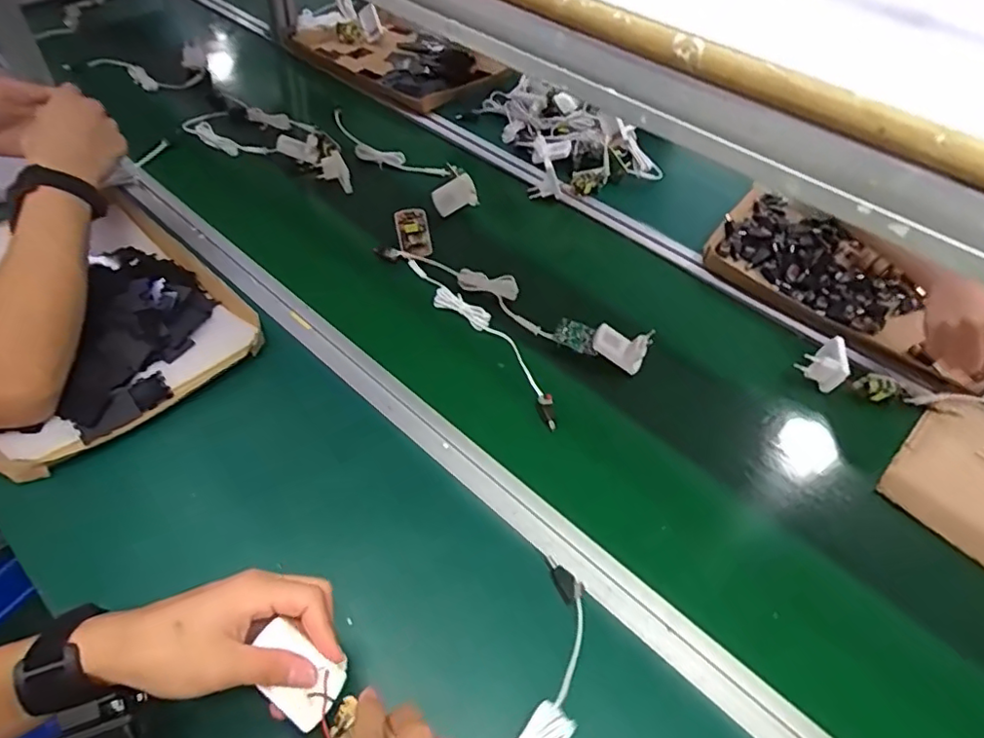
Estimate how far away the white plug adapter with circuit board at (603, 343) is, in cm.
65.4
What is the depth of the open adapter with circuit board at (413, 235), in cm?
74.8
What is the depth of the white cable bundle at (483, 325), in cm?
66.4
